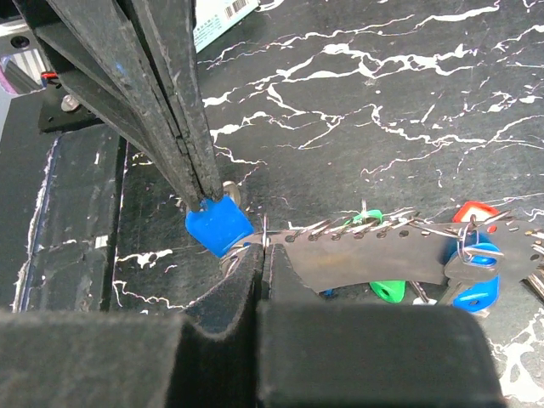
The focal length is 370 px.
**Question:** Estimate the depth separation of pixel (171, 236) relative to pixel (393, 261). No need to be exact.
**Answer:** 4 inches, approximately.

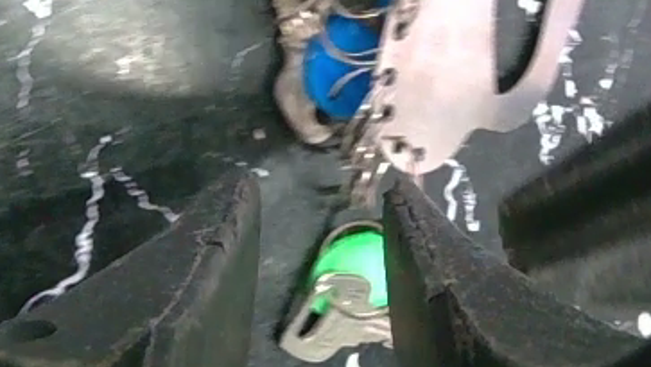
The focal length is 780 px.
**Question:** Estimate the depth separation of pixel (372, 210) relative to pixel (153, 24). No need to be exact.
**Answer:** 2 inches, approximately.

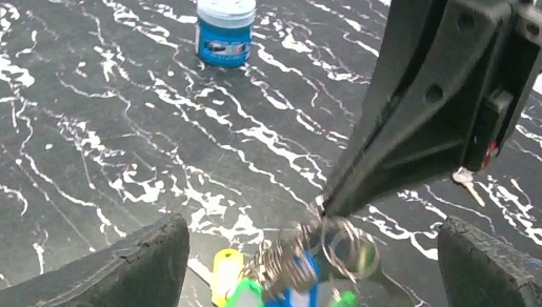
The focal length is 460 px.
**Question:** Estimate the depth separation of pixel (495, 199) relative to pixel (418, 171). No need to be exact.
**Answer:** 9 inches, approximately.

